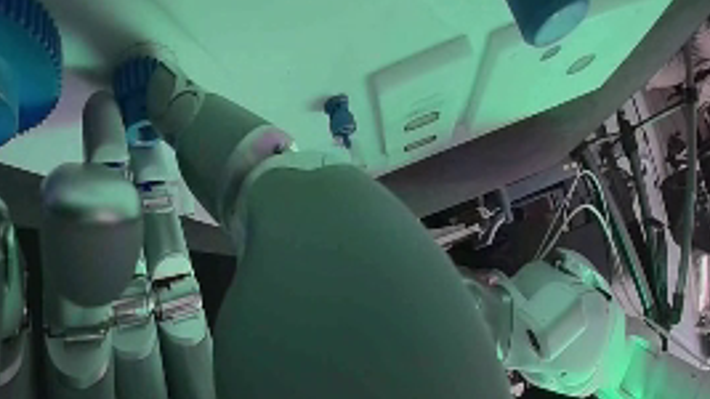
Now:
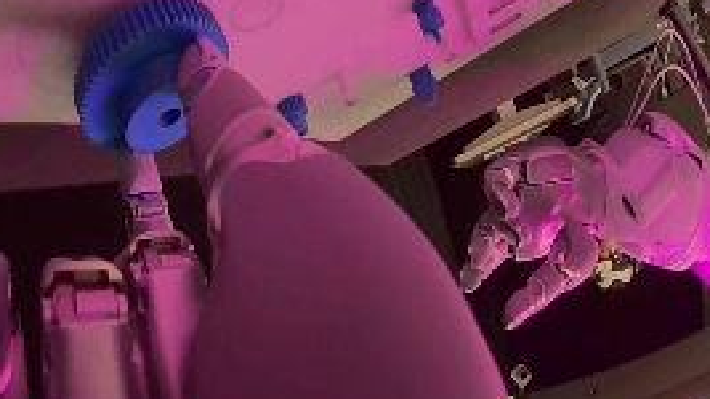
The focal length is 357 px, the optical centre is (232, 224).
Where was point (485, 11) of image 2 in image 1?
[400, 127]
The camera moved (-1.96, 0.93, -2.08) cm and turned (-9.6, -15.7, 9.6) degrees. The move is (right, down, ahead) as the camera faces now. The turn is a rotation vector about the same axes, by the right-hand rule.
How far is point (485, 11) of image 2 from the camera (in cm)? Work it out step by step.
In image 1: (400, 127)
Lens distortion: too large to triangulate
Depth by eye ≈ 17.5 cm
